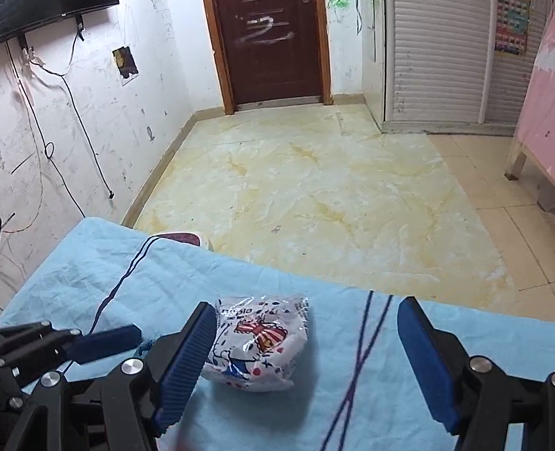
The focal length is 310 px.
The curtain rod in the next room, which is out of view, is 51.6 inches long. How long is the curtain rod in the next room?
The curtain rod in the next room is 51.6 inches long.
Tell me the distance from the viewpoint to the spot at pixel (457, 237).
1.2m
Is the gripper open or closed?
The gripper is open.
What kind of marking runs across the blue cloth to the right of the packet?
Dark crossing lines
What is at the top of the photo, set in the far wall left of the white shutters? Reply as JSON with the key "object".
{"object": "door"}
